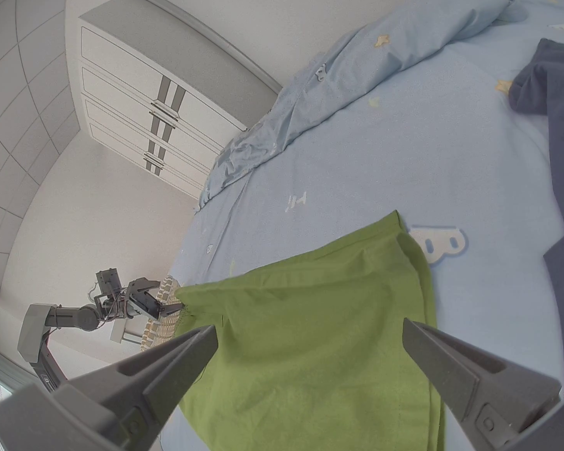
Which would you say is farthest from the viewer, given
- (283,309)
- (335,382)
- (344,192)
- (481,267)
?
(344,192)

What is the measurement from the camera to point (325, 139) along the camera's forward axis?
1.200 ft

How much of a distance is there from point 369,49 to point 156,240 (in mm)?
3130

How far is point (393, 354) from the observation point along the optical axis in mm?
114

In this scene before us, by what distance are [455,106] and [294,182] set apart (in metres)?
0.28

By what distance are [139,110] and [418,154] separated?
1881 millimetres

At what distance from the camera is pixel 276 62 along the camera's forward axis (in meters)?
1.21

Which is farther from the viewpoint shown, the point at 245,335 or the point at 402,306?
the point at 245,335

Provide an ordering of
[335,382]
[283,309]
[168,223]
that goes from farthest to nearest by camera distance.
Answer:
1. [168,223]
2. [283,309]
3. [335,382]

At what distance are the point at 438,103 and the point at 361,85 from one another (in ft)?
0.64

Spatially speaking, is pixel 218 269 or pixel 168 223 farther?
pixel 168 223

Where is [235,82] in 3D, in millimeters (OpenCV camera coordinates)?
(-346, -992, 1222)

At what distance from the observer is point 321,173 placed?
31.5 centimetres

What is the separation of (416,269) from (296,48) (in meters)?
1.55

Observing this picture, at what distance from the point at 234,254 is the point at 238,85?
1321 mm

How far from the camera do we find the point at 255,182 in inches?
22.40

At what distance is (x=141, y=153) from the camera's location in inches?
72.97

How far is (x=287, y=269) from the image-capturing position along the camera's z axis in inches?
7.02

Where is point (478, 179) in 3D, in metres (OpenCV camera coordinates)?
(0.161, -0.040, 0.117)

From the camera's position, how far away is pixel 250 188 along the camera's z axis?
0.57 meters

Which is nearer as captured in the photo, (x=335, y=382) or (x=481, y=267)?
(x=481, y=267)

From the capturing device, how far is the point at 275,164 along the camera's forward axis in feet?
1.69

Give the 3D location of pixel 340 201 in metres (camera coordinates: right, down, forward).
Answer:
(0.074, -0.030, 0.245)
